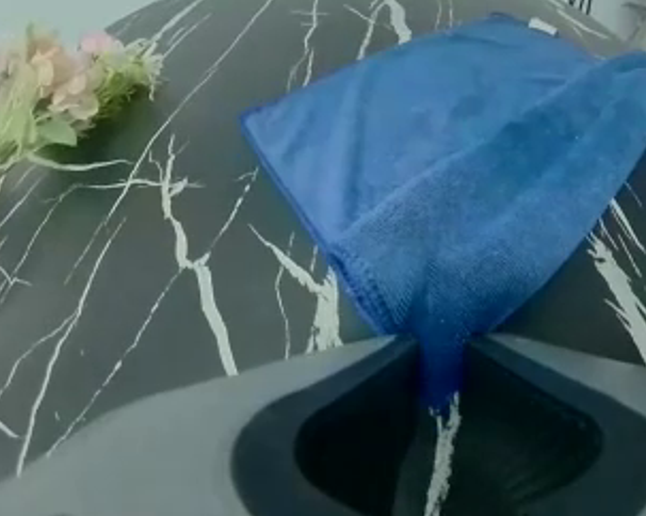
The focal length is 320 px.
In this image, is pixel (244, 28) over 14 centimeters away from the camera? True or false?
True
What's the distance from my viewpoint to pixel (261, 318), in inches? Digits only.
5.8
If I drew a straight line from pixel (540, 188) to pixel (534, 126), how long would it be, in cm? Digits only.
4.3
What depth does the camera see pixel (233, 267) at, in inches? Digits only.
6.4
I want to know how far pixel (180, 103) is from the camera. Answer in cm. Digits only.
25.3
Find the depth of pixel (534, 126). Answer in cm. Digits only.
13.6
